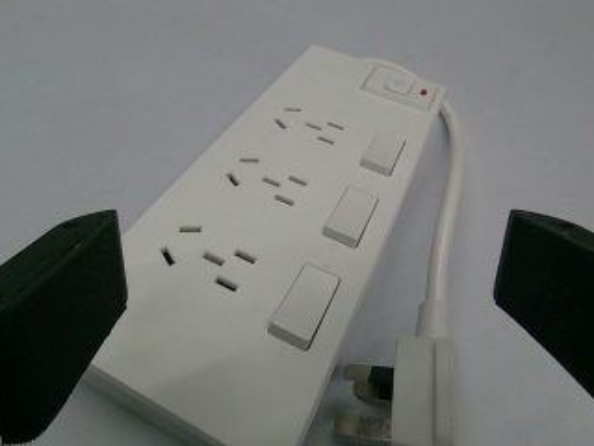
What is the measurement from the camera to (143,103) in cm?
23.4

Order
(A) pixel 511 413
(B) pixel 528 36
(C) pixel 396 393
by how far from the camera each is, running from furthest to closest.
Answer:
1. (B) pixel 528 36
2. (A) pixel 511 413
3. (C) pixel 396 393

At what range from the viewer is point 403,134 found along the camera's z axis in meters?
0.198

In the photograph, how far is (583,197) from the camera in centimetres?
21.8

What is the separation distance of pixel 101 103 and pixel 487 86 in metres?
0.252

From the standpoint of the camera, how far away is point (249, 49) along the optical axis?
28.4 centimetres

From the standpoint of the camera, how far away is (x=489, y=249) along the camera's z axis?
0.190m

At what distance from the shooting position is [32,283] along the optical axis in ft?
0.204

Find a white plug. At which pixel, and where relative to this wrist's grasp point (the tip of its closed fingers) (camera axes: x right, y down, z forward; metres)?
(409, 394), offset (0.025, 0.045, 0.000)

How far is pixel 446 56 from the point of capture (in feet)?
0.996

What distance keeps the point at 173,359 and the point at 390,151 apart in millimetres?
127

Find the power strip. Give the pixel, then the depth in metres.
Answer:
[281,242], 0.149 metres

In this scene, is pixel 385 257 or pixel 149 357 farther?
pixel 385 257

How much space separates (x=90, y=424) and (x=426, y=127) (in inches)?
7.46

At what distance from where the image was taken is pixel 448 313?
0.137 meters

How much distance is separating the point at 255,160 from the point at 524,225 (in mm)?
113

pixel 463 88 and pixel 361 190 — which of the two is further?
pixel 463 88

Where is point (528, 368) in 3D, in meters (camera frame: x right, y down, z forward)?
(0.088, 0.056, 0.156)

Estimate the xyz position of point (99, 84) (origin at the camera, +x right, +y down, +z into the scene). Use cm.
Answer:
(-12.0, -8.4, 24.0)
